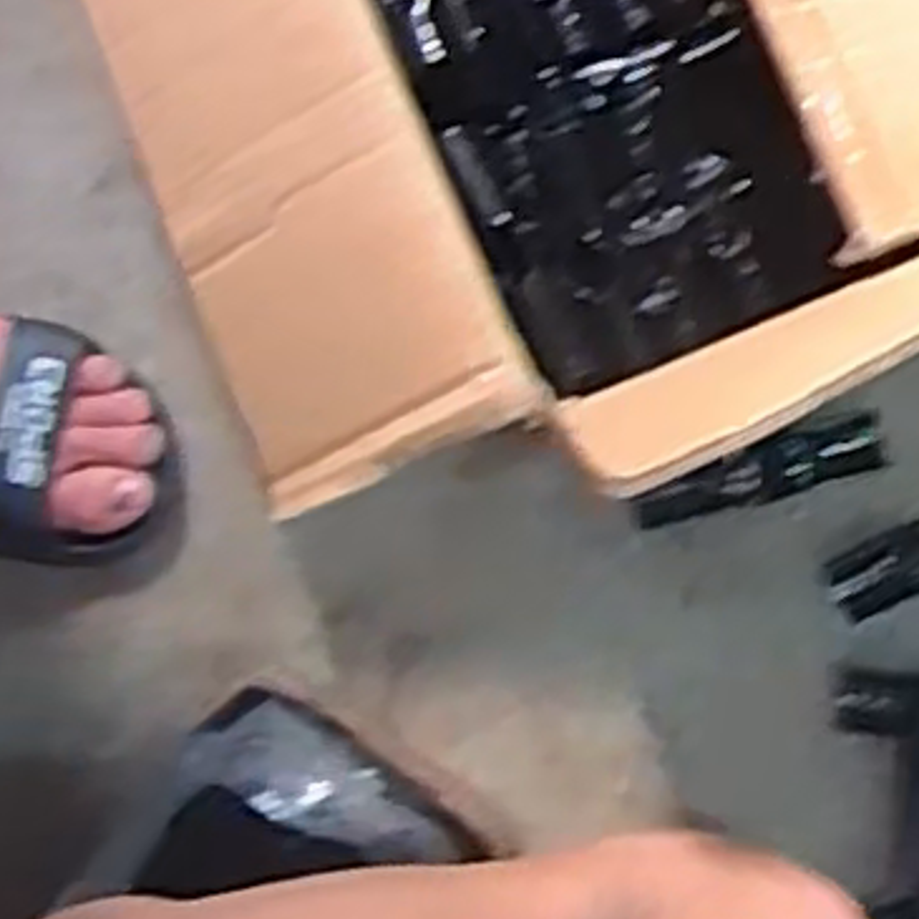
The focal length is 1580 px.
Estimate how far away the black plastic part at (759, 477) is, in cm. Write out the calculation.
Opposite edges: (631, 510), (881, 431)
Physical size ≈ 13.0 cm
Apparent size = √((881 - 631)² + (510 - 431)²) = 262 px
Depth = focal length · physical size / apparent size = 1580 · 13.0 / 262 = 78.4 cm
